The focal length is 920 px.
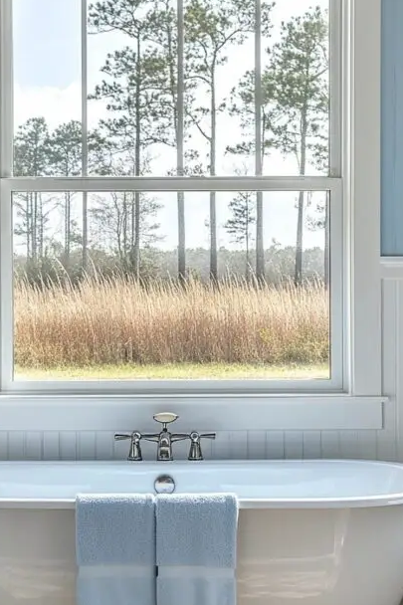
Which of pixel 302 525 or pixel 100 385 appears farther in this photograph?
pixel 100 385

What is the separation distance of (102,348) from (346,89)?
134cm

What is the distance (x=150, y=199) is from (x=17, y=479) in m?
1.16

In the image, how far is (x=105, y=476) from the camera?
3.16m

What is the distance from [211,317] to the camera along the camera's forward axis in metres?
3.50

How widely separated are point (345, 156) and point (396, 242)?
38 centimetres

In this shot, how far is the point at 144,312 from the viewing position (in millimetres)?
3496

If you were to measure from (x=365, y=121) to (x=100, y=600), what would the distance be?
194 centimetres

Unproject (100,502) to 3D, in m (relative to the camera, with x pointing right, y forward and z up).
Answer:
(-0.29, 2.57, -0.56)

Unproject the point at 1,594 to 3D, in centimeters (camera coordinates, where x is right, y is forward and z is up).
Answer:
(-58, 261, -84)

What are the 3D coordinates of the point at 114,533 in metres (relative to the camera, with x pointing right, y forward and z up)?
(-0.24, 2.54, -0.65)

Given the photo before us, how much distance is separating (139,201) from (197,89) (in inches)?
18.9

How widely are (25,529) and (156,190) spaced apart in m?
1.44

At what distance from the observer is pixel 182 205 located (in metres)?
3.51

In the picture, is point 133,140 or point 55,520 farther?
point 133,140

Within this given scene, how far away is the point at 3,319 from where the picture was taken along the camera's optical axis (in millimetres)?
3447

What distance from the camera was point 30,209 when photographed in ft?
11.5

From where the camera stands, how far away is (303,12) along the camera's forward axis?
11.5 ft

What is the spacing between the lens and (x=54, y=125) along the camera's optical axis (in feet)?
11.5

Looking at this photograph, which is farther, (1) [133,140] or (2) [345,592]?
(1) [133,140]

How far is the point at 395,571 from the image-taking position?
8.89 feet
